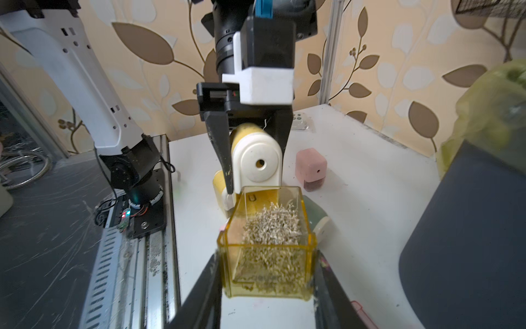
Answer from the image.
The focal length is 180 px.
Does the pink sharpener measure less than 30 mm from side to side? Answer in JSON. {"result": false}
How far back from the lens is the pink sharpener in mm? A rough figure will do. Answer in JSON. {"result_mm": 424}
